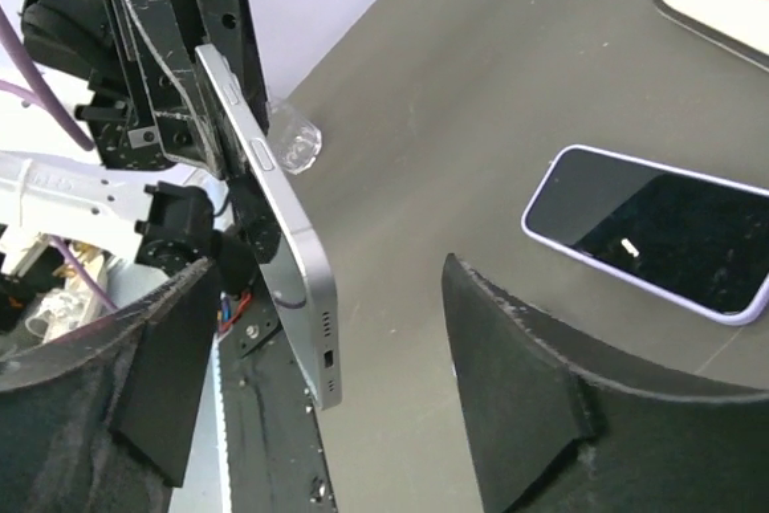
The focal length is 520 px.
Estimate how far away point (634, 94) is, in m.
0.372
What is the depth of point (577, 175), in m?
0.363
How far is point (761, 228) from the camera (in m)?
0.273
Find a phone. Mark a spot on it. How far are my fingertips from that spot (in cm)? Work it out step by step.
Where the fingertips would meet: at (331, 269), depth ≈ 14.9 cm
Phone: at (679, 233), depth ≈ 30.0 cm
Ahead = object depth - fingertip depth = 30.0 - 14.9 = 15.1 cm
Right of the fingertips ≈ 19.9 cm
Down from the fingertips ≈ 0.0 cm
Total distance = √(ahead² + right² + down²) = √(15.1² + 19.9² + 0.0²) = 25.0 cm
